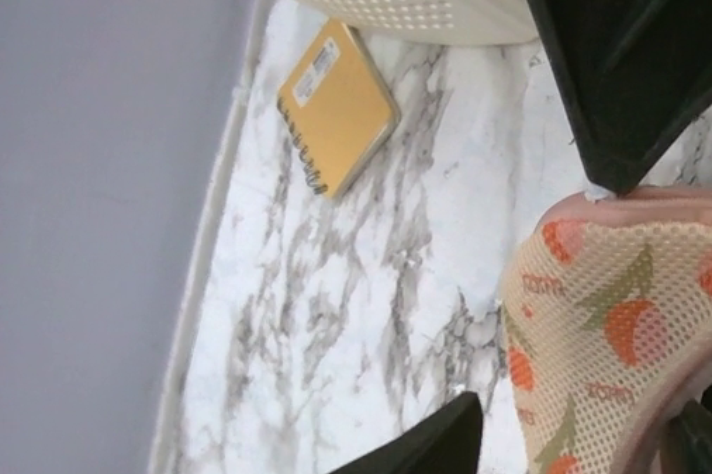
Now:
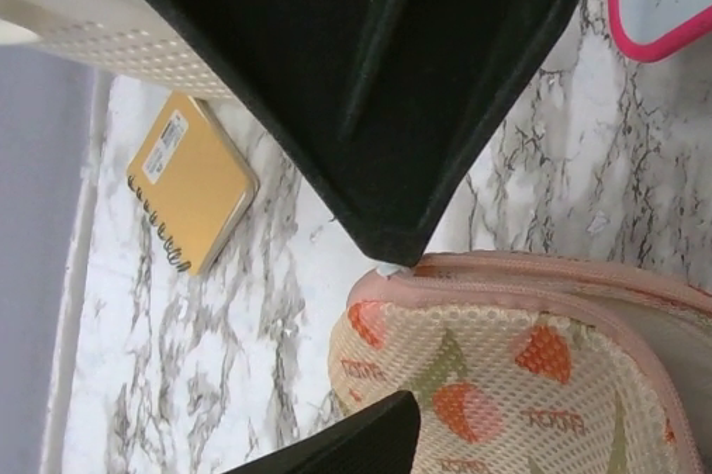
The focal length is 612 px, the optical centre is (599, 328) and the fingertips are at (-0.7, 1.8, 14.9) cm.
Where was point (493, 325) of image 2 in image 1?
[691, 240]
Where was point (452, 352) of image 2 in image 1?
[643, 268]
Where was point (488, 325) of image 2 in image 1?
[687, 240]
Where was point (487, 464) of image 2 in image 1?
[634, 393]
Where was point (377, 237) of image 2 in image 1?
[605, 163]
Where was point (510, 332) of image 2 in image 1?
[704, 248]
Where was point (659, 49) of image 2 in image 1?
out of view
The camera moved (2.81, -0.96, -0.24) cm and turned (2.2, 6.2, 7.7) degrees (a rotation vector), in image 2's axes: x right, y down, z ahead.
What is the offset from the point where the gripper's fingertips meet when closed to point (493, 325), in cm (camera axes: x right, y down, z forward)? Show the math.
Match in image 1: (691, 240)
Lens distortion: small
With the camera's turn undone = (691, 240) rotated by (-2.2, -6.2, -7.7) degrees = (613, 258)
Shift in x = 613 − 493 = 120 px
Pixels from centre = 613 − 599 = 14 px
Depth = (focal length × move right − pixels from centre × move ahead) ÷ shift = (612 × 2.81 − 14 × (-0.24)) ÷ 120 = (1719.72 − (-3.36)) ÷ 120 = 1723.08 ÷ 120 = 14.4 cm
Right of the camera = (x − centre x) × depth ÷ focal length = (493 − 599) × 14.4 ÷ 612 = -2.5 cm
Down from the camera = (y − centre y) × depth ÷ focal length = (325 − 328) × 14.4 ÷ 612 = -0.1 cm
From the fingertips = (right, down, depth) − fingertips = (-2.5, -0.1, 14.4) − (-0.7, 1.8, 14.9) = (-1.8, -1.9, -0.5) cm
Between the fingers? maybe
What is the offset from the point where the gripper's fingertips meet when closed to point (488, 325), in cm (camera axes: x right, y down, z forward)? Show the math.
Match in image 1: (687, 240)
Lens distortion: small
With the camera's turn undone = (687, 240) rotated by (-2.2, -6.2, -7.7) degrees = (609, 258)
Shift in x = 609 − 488 = 121 px
Pixels from centre = 609 − 599 = 10 px
Depth = (focal length × move right − pixels from centre × move ahead) ÷ shift = (612 × 2.81 − 10 × (-0.24)) ÷ 121 = (1719.72 − (-2.4)) ÷ 121 = 1722.12 ÷ 121 = 14.2 cm
Right of the camera = (x − centre x) × depth ÷ focal length = (488 − 599) × 14.2 ÷ 612 = -2.6 cm
Down from the camera = (y − centre y) × depth ÷ focal length = (325 − 328) × 14.2 ÷ 612 = -0.1 cm
From the fingertips = (right, down, depth) − fingertips = (-2.6, -0.1, 14.2) − (-0.7, 1.8, 14.9) = (-1.9, -1.9, -0.7) cm
Between the fingers? maybe
